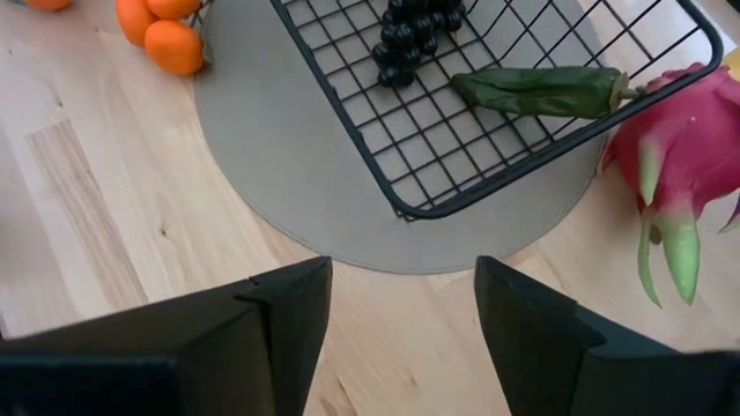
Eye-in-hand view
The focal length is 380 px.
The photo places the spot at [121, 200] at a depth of 0.295 metres.
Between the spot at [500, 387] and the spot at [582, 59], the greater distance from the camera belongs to the spot at [582, 59].
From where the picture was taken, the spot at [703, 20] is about 0.222 metres away.
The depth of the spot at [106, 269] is 0.281 metres.
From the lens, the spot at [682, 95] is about 0.270 metres away.
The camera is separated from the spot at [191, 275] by 0.283 metres.
